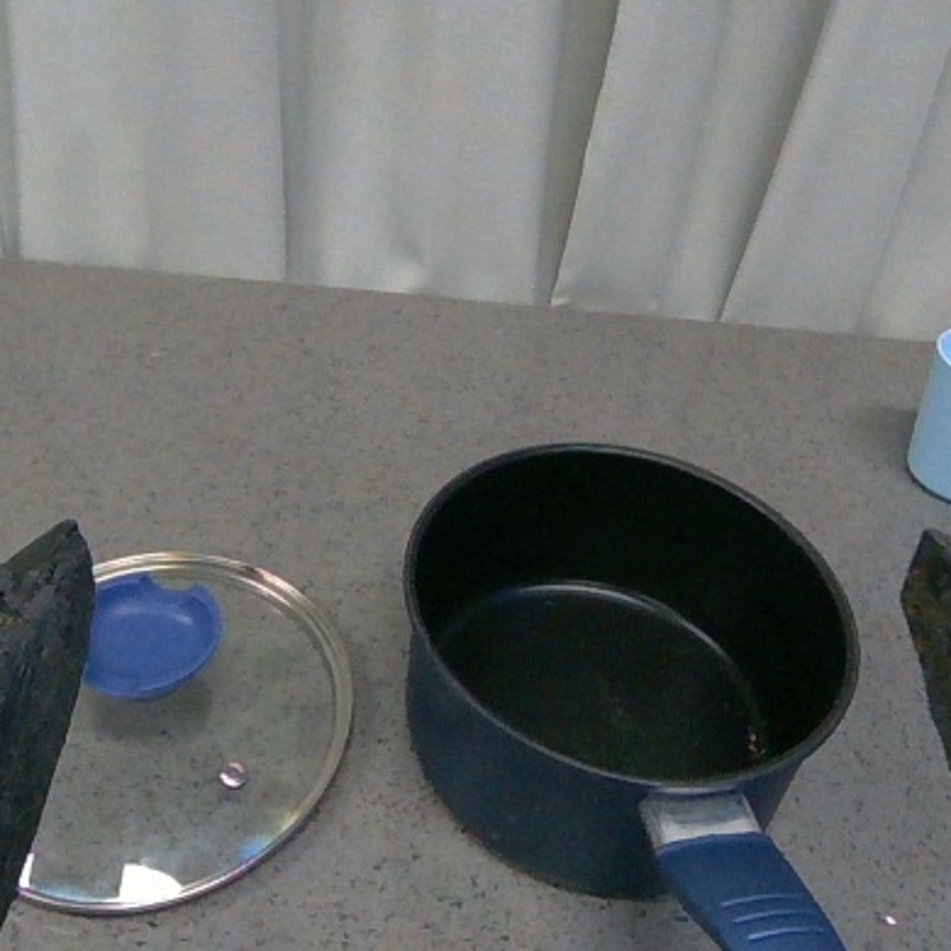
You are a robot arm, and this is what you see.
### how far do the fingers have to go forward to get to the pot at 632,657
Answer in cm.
About 23.5 cm along the axis.

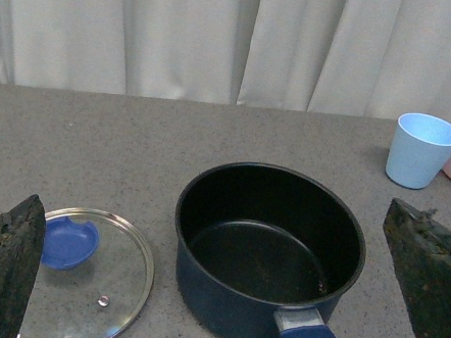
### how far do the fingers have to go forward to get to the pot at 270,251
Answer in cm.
About 23.6 cm along the axis.

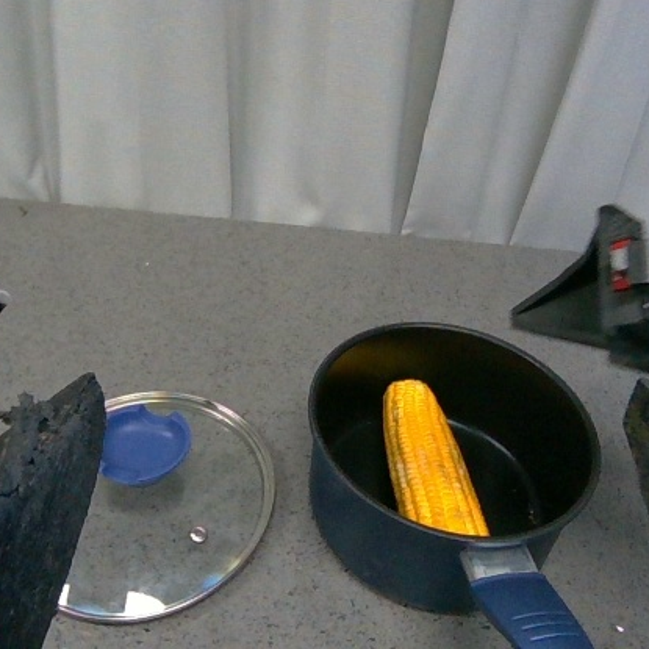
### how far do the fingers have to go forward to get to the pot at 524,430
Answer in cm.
About 23.8 cm along the axis.

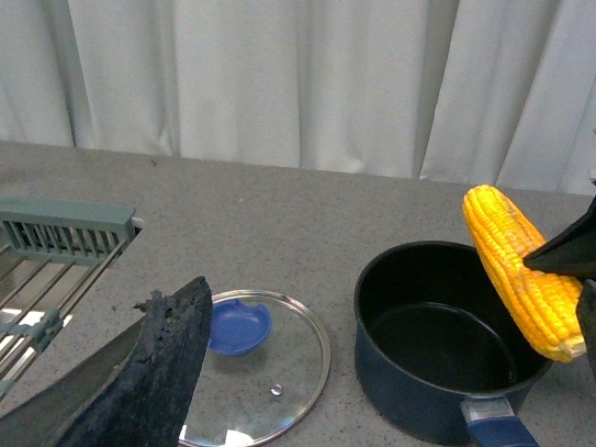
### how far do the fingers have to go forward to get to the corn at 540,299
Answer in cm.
About 13.5 cm along the axis.

